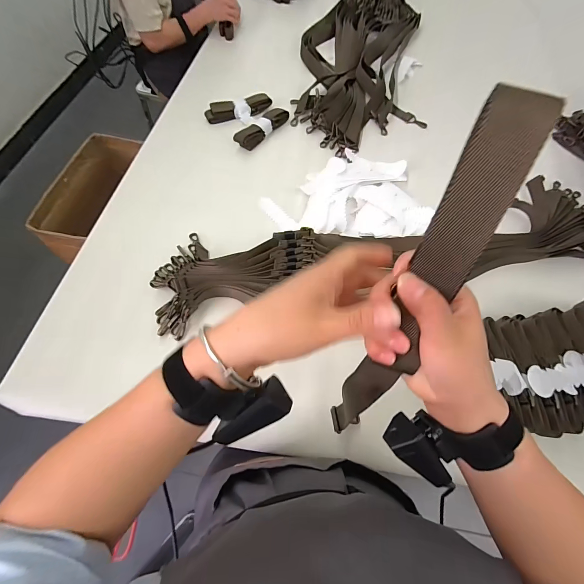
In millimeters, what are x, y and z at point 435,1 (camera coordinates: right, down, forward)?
(551, -1106, 1127)

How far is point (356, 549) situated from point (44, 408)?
24.80 inches

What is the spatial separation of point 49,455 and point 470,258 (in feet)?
1.089

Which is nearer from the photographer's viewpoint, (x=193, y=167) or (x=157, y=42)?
(x=193, y=167)

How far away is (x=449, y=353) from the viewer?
0.201 m

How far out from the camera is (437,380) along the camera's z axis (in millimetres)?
213

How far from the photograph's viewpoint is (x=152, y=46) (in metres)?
1.046

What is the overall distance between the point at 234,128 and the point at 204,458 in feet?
2.892

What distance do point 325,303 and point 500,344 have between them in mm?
465

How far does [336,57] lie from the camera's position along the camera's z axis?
3.454 feet

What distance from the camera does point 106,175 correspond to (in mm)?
1049

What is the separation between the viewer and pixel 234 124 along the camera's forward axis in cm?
88.0

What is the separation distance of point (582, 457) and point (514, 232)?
513 millimetres

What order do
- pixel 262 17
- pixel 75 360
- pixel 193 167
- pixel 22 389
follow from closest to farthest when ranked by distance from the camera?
pixel 22 389 → pixel 75 360 → pixel 193 167 → pixel 262 17

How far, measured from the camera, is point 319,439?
0.499 meters

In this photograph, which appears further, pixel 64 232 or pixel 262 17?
pixel 262 17

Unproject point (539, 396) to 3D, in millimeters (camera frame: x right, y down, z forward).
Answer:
(409, 173, 468)

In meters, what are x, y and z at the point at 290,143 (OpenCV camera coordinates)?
(-0.003, -0.421, 0.854)

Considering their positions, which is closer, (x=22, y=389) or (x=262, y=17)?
(x=22, y=389)

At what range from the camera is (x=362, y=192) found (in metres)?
0.719

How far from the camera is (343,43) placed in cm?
107.0

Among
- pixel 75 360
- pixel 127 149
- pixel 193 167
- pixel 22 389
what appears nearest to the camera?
pixel 22 389

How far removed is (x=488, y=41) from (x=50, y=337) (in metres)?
1.561
